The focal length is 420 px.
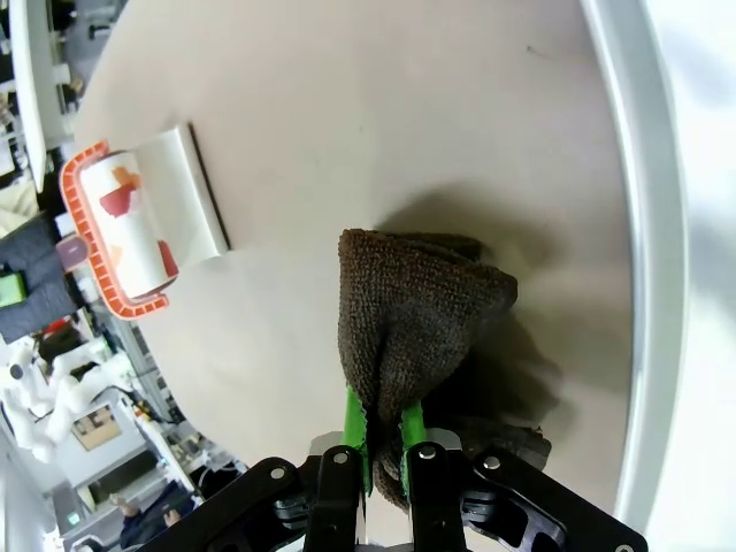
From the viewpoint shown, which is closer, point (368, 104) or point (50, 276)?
point (368, 104)

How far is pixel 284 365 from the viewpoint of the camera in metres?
0.336

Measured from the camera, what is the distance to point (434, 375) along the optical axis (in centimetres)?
12.2

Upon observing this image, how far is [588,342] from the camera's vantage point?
0.153 meters

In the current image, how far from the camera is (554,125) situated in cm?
12.9

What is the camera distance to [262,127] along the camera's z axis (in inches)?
9.17

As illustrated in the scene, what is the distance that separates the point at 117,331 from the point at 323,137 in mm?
1990

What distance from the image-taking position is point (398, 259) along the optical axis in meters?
0.119

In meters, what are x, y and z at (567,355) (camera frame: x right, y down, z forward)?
(0.085, 0.030, 0.163)

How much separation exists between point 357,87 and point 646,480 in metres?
0.214

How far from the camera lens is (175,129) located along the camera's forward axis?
27.9 cm

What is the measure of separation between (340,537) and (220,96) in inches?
10.46

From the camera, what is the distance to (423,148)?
17.0cm

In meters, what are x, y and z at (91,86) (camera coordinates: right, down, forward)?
(-0.370, -0.266, 0.429)

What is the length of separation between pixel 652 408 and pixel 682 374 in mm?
20

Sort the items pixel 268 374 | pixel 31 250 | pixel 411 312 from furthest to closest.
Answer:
pixel 268 374, pixel 31 250, pixel 411 312

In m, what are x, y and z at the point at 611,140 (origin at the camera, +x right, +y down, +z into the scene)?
(0.081, -0.048, 0.118)

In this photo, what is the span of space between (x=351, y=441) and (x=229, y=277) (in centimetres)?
25.9

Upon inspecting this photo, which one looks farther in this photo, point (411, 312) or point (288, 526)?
point (411, 312)

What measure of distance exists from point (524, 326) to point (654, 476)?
0.302 ft

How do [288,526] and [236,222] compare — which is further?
[236,222]

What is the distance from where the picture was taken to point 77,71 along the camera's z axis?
2982 mm

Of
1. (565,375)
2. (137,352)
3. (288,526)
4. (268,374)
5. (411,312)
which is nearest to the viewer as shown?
(288,526)
